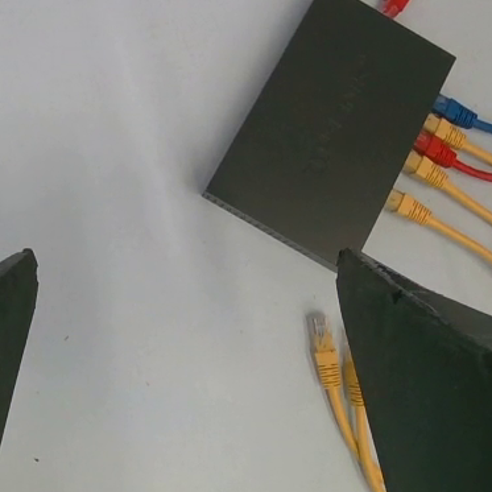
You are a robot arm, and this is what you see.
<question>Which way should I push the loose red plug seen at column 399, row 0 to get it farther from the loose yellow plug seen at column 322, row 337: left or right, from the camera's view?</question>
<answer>right</answer>
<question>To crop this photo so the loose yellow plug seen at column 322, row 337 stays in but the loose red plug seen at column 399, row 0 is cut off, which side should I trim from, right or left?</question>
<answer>right</answer>
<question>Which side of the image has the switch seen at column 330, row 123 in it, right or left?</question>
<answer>right</answer>
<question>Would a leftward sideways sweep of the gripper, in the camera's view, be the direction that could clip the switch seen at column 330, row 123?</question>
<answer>no</answer>
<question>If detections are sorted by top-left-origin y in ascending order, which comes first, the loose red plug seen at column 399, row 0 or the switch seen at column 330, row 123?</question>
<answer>the loose red plug</answer>
